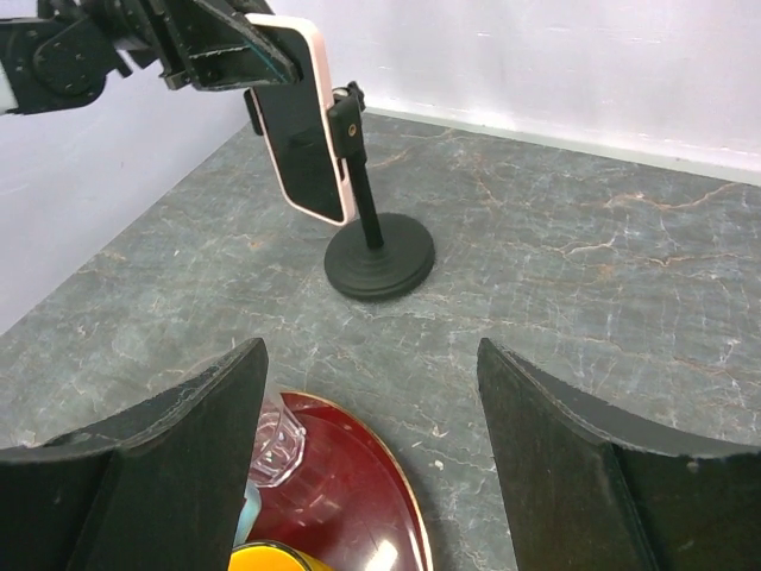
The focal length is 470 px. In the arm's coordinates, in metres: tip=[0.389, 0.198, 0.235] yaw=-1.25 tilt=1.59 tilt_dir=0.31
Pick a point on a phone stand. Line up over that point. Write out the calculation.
Phone stand: at (382, 255)
Where the gripper would land: (472, 529)
Gap right in the picture ≈ -0.049 m
Gap up in the picture ≈ 0.244 m
Picture right, in the arm's axes = (cos(yaw), sin(yaw)) = (cos(-1.25), sin(-1.25)) = (0.315, -0.949)
Picture up, in the arm's axes = (-sin(yaw), cos(yaw)) = (0.949, 0.315)
Move = gap right × picture right + gap up × picture up = -0.049 × (0.315, -0.949) + 0.244 × (0.949, 0.315) = (0.216, 0.123) m
New position = tip + move = (0.389, 0.198) + (0.216, 0.123) = (0.605, 0.321) m
Length of the move = √(0.216² + 0.123²) = 0.249 m
Already lined up (within 0.02 m)? 0.249 ≥ 0.02, so no
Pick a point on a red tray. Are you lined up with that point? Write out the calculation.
Red tray: at (358, 520)
Where the gripper would land: (472, 529)
Gap right in the picture ≈ -0.078 m
Gap up in the picture ≈ 0.011 m
Picture right, in the arm's axes = (cos(yaw), sin(yaw)) = (cos(-1.25), sin(-1.25)) = (0.315, -0.949)
Picture up, in the arm's axes = (-sin(yaw), cos(yaw)) = (0.949, 0.315)
Move = gap right × picture right + gap up × picture up = -0.078 × (0.315, -0.949) + 0.011 × (0.949, 0.315) = (-0.014, 0.077) m
New position = tip + move = (0.389, 0.198) + (-0.014, 0.077) = (0.375, 0.275) m
Length of the move = √((-0.014)² + 0.077²) = 0.078 m
Lined up (within 0.02 m)? 0.078 ≥ 0.02, so no
